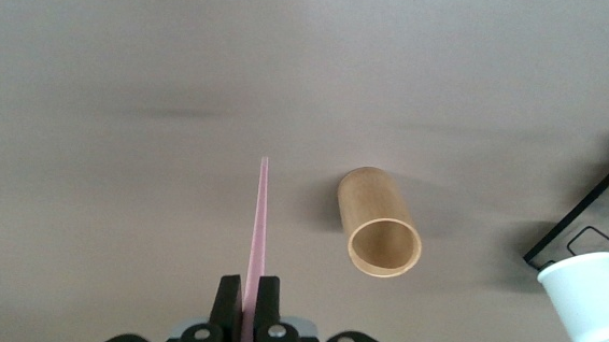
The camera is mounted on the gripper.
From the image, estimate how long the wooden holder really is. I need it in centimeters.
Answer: approximately 14.4cm
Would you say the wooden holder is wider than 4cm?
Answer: yes
